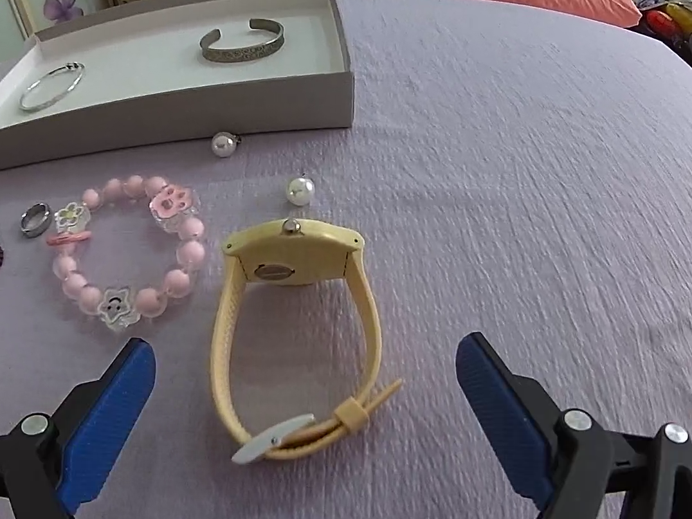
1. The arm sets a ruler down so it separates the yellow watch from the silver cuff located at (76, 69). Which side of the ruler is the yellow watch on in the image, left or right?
Right
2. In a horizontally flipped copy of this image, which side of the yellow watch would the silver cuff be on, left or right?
Right
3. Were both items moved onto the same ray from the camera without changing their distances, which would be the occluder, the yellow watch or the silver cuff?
The yellow watch
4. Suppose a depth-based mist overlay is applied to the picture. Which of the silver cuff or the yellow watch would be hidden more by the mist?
The silver cuff
